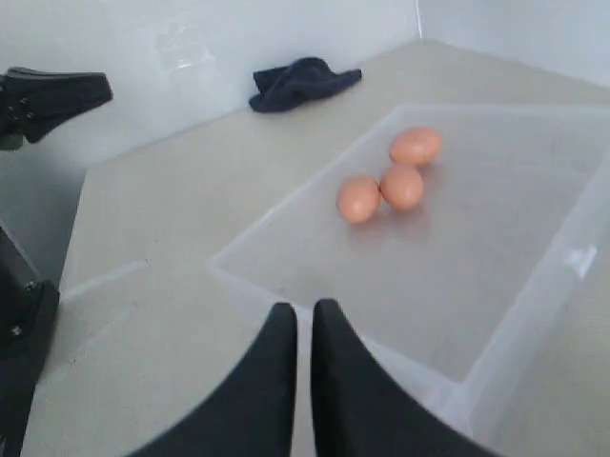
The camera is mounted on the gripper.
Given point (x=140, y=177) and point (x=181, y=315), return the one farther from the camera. Point (x=140, y=177).
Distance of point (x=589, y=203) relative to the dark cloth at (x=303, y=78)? Approximately 21.3 inches.
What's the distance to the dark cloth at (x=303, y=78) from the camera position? Approximately 33.1 inches.
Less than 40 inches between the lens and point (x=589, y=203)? Yes.
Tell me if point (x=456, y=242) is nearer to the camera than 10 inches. No.
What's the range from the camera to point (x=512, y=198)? Approximately 18.3 inches.
